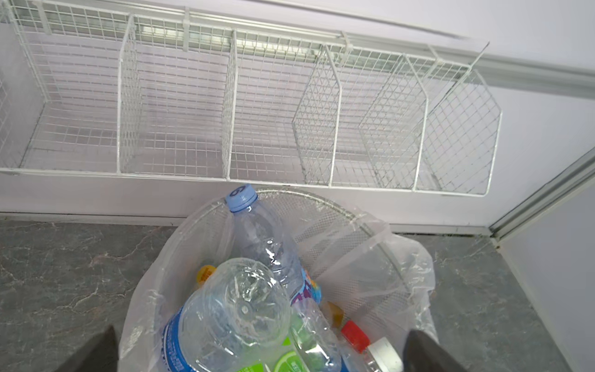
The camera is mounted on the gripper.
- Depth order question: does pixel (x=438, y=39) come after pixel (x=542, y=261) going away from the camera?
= No.
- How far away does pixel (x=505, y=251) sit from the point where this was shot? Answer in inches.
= 34
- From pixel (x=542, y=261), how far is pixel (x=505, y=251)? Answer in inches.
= 3
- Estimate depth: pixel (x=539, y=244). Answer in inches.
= 33
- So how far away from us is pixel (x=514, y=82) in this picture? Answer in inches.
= 20
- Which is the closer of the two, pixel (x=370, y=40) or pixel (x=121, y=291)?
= pixel (x=370, y=40)
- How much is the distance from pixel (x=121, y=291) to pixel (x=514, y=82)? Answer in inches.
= 27
